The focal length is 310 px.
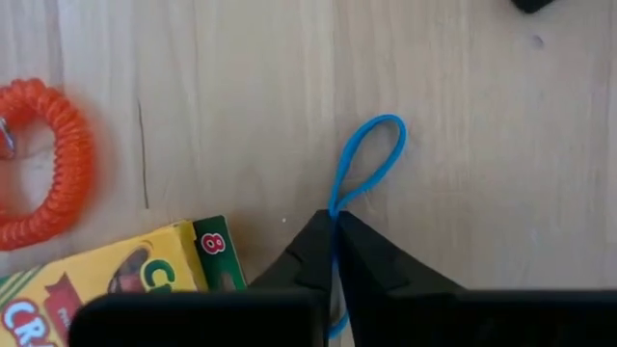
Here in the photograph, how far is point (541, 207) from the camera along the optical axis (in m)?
0.10

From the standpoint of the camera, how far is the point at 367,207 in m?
0.10

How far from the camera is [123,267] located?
93 millimetres

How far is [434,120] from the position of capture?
0.328 ft

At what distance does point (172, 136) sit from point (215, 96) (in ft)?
0.06

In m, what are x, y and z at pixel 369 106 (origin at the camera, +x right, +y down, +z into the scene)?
(0.020, -0.021, 0.100)

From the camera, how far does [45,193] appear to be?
4.03 inches

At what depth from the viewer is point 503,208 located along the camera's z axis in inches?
4.04

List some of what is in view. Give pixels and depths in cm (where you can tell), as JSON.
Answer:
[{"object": "thin blue band", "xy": [364, 161]}, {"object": "orange coiled cord", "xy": [43, 161]}, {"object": "crayon box", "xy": [106, 280], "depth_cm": 9.4}]

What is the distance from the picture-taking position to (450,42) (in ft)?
0.32

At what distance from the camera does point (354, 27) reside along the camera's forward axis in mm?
98

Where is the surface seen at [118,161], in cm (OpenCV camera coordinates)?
(-6.2, -0.4, 10.1)

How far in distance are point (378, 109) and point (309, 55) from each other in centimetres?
2.7

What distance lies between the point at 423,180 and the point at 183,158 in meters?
0.08

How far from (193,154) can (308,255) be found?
0.175 ft
